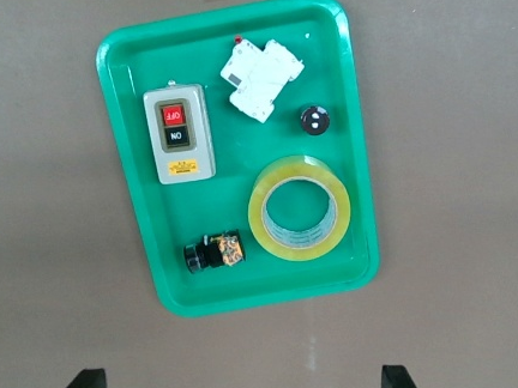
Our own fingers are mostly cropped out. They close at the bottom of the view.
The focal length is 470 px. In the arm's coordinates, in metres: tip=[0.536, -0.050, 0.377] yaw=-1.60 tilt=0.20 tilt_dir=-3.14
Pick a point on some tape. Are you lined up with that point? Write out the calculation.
Tape: at (299, 249)
Where the gripper would land: (264, 159)
Offset right in the picture ≈ 0.037 m
Offset up in the picture ≈ -0.093 m
Picture right, in the arm's axes = (cos(yaw), sin(yaw)) = (cos(-1.60), sin(-1.60)) = (-0.029, -1.000)
Picture up, in the arm's axes = (-sin(yaw), cos(yaw)) = (1.000, -0.029)
Move = offset right · picture right + offset up · picture up = 0.037 · (-0.029, -1.000) + (-0.093) · (1.000, -0.029) = (-0.094, -0.034) m
New position = tip + move = (0.536, -0.050) + (-0.094, -0.034) = (0.442, -0.084) m
Length of the move = √((-0.094)² + (-0.034)²) = 0.100 m
Lined up (within 0.02 m)? 0.100 ≥ 0.02, so no
